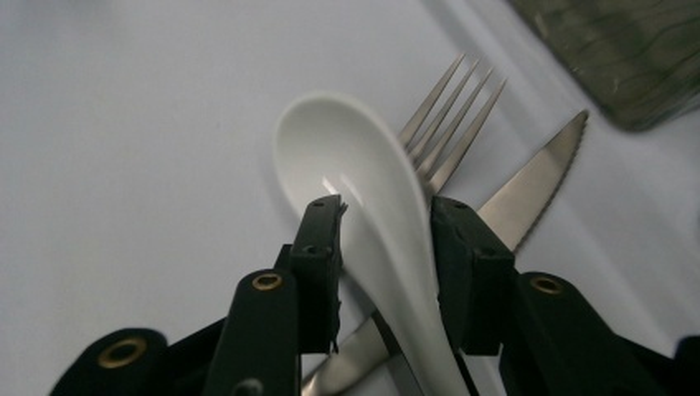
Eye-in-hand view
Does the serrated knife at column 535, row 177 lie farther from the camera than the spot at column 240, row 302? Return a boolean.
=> True
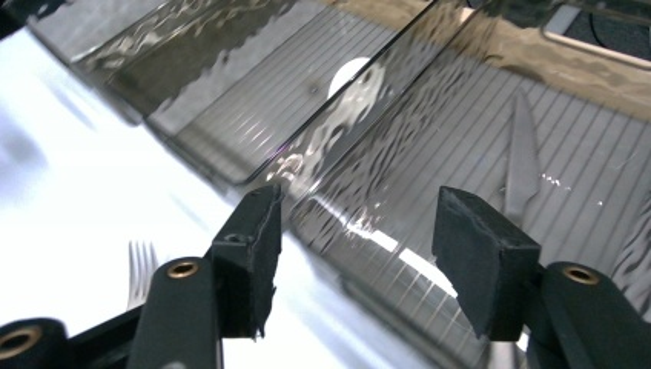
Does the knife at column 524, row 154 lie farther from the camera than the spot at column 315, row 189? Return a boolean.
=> True
